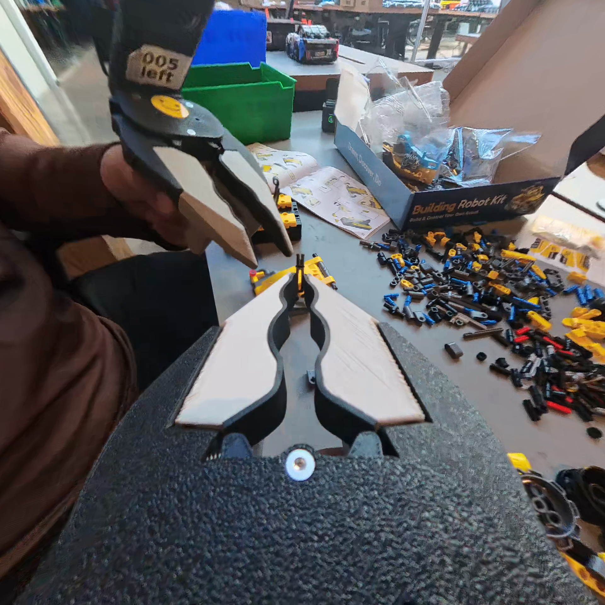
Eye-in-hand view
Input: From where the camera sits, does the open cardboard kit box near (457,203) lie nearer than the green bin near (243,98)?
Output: yes
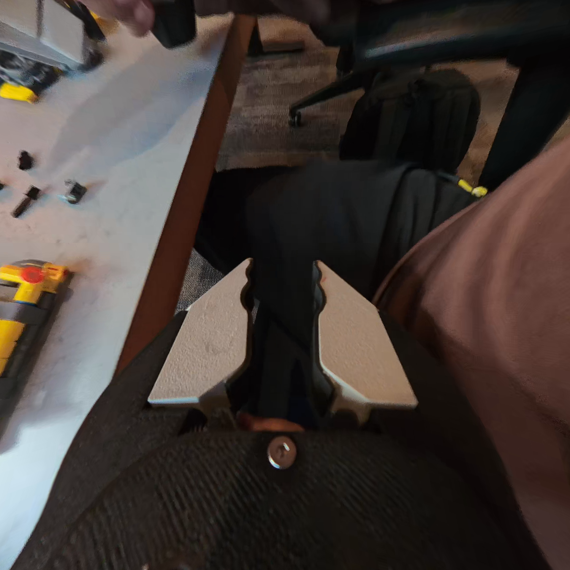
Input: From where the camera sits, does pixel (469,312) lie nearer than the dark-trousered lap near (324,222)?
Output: yes
